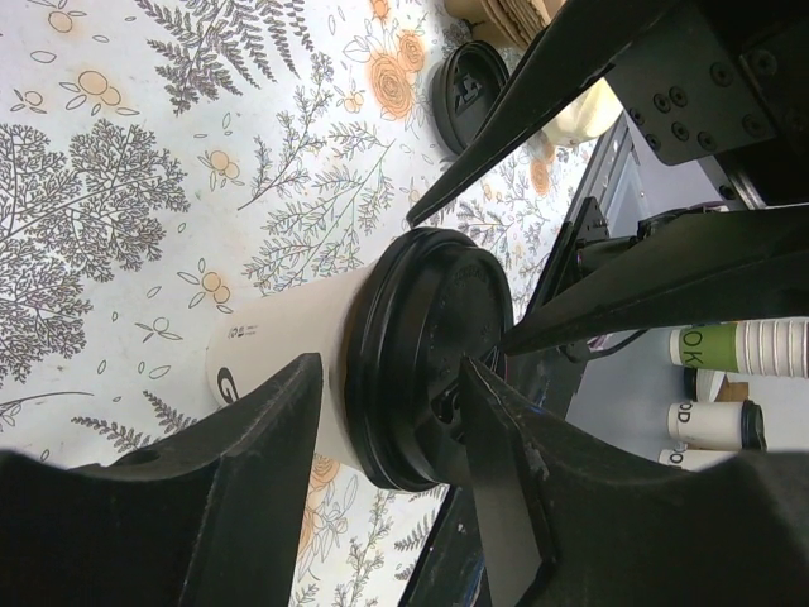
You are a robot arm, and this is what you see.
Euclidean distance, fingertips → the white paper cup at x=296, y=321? Approx. 4.3 centimeters
